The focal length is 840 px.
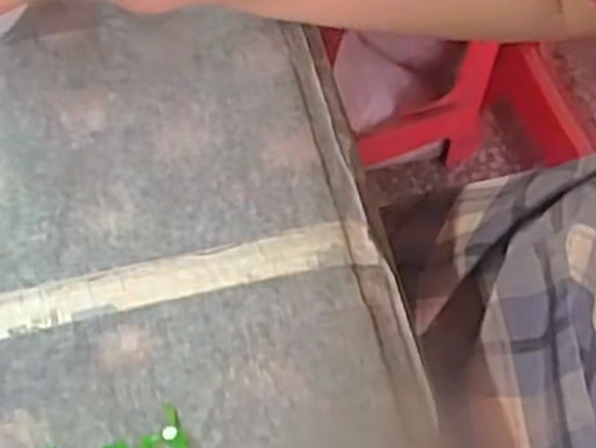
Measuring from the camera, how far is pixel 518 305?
46.1cm

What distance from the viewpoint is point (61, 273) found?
0.362m

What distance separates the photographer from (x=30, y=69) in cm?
40.8

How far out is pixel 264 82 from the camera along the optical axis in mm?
411

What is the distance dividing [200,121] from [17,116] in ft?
0.294

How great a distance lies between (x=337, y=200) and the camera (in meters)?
0.390

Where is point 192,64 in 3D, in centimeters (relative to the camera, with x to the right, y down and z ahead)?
(-5.3, -7.9, 41.1)

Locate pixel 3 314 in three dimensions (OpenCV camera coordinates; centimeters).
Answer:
(-12.9, 4.0, 35.4)

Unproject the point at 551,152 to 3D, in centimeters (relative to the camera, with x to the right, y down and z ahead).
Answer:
(34.0, -10.0, 123.2)

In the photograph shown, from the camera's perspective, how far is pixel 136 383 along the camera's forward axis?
13.60 inches

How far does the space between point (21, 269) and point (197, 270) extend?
79 millimetres

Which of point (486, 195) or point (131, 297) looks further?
point (486, 195)

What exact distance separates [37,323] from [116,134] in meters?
0.098

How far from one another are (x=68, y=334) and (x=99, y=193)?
68 millimetres

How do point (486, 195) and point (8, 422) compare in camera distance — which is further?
point (486, 195)

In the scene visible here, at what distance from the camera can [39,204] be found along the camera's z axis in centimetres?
37.5

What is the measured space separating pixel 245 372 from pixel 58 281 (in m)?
0.091

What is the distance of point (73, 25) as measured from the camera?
0.419 meters

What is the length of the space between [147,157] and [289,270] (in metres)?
0.085

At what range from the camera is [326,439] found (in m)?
0.342
